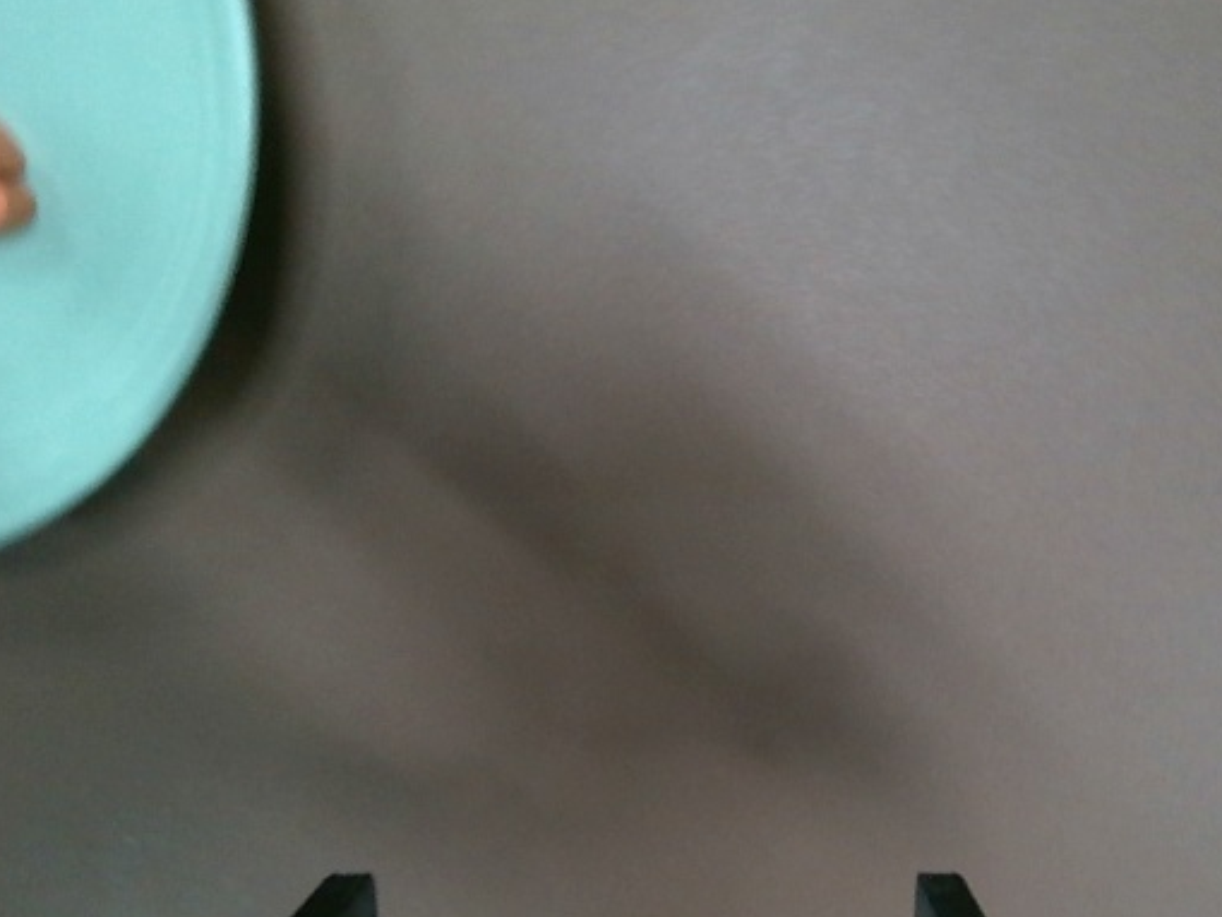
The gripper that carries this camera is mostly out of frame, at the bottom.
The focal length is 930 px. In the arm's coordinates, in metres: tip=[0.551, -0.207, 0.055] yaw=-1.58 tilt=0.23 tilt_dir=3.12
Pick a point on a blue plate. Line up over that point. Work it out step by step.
Blue plate: at (70, 322)
Where the gripper would land: (663, 720)
Gap right in the image ≈ -0.119 m
Gap up in the image ≈ 0.096 m
Image right, in the arm's axes = (cos(yaw), sin(yaw)) = (cos(-1.58), sin(-1.58)) = (-0.009, -1.000)
Image up, in the arm's axes = (-sin(yaw), cos(yaw)) = (1.000, -0.009)
Move = gap right · image right + gap up · image up = -0.119 · (-0.009, -1.000) + 0.096 · (1.000, -0.009) = (0.097, 0.118) m
Goal = tip + move = (0.551, -0.207) + (0.097, 0.118) = (0.648, -0.089) m
Distance to move = √(0.097² + 0.118²) = 0.153 m
Lined up to begin with (within 0.02 m)? 0.153 ≥ 0.02, so no
